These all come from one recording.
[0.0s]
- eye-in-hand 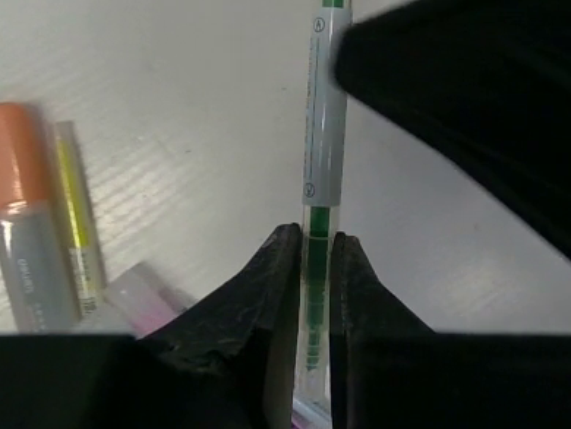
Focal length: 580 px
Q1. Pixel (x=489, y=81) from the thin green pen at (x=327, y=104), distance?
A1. Best guess: 48 millimeters.

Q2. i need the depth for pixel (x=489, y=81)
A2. It's roughly 94 millimeters from the lens.

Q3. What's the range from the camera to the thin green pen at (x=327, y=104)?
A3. Somewhere near 135 millimeters.

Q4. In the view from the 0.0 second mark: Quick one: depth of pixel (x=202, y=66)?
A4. 255 millimeters.

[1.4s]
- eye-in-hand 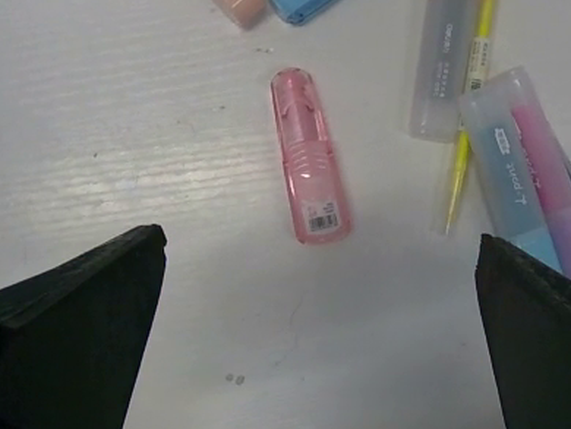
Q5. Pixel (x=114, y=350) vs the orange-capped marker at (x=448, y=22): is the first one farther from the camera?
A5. No

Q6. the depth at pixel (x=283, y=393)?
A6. I'd estimate 284 millimeters.

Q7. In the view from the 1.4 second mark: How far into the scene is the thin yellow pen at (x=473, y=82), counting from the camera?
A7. Roughly 279 millimeters from the viewpoint.

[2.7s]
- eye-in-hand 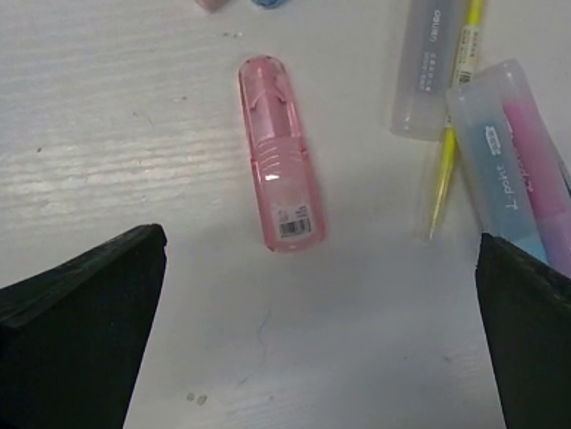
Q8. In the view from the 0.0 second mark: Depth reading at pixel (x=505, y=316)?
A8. It's roughly 278 millimeters from the lens.

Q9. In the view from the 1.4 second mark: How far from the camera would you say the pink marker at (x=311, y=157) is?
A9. I'd estimate 269 millimeters.

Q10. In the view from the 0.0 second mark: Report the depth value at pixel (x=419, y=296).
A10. It's 273 millimeters away.

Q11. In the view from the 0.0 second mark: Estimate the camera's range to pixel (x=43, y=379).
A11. Looks like 34 millimeters.

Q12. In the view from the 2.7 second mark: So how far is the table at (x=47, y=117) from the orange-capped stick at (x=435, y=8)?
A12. Around 173 millimeters.

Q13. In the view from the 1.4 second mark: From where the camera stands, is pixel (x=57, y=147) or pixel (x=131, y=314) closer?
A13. The closer one is pixel (x=131, y=314).

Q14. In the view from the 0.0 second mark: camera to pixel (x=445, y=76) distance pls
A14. Close to 99 millimeters.

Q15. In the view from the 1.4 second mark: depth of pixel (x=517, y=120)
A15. It's 274 millimeters away.

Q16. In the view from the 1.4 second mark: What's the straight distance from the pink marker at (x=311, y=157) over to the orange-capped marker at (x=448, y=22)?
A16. My estimate is 93 millimeters.

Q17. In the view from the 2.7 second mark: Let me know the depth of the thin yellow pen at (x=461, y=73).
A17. Roughly 256 millimeters from the viewpoint.

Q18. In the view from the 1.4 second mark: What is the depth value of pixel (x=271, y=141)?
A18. About 281 millimeters from the camera.

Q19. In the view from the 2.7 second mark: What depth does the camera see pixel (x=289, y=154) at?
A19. I'd estimate 244 millimeters.

